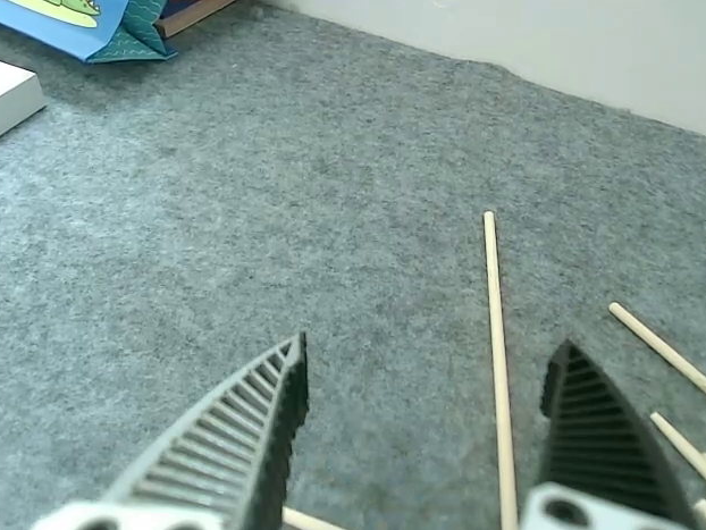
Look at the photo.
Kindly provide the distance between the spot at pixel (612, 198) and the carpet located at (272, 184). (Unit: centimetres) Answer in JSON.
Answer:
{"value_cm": 21.2}
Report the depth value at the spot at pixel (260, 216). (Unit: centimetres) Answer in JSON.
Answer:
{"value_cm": 28.1}
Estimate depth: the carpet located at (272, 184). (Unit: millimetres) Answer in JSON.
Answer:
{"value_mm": 301}
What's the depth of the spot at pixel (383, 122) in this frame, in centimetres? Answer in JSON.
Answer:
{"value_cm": 35.6}
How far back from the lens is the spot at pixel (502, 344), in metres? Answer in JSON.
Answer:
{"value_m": 0.237}
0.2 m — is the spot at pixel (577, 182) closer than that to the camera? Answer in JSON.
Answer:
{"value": false}
